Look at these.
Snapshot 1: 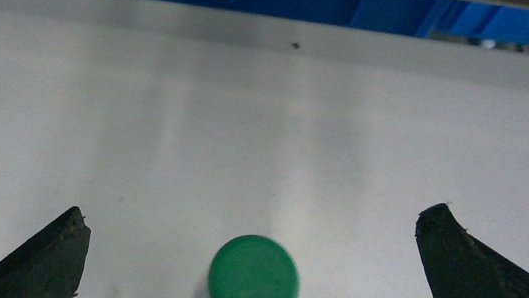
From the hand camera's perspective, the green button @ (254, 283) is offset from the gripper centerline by 2.4 inches down.
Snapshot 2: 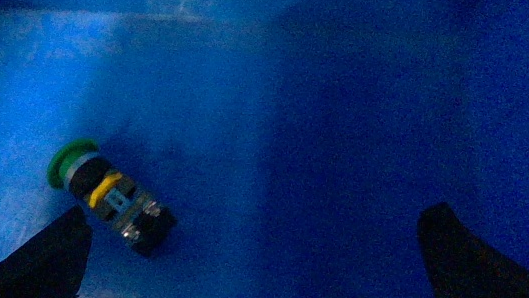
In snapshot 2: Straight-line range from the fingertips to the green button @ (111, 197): 5.3 inches.
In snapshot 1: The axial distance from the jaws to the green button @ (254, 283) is 1.2 inches.
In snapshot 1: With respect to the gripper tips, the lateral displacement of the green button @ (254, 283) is 0.2 inches right.
